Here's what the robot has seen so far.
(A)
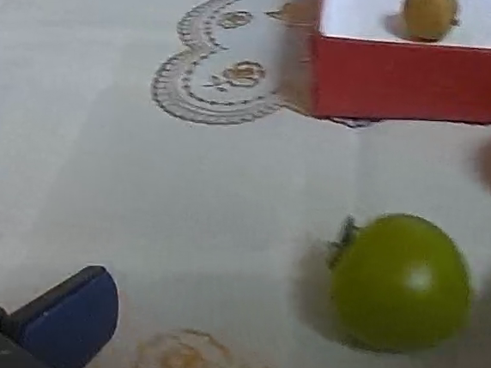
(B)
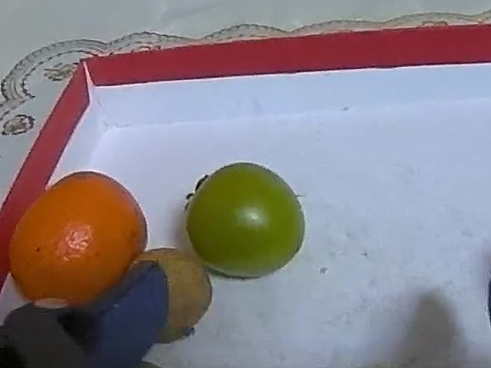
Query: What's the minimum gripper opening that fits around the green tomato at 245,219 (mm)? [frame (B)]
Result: 35 millimeters
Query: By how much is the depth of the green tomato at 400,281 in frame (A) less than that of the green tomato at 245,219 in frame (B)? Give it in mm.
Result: 37 millimeters
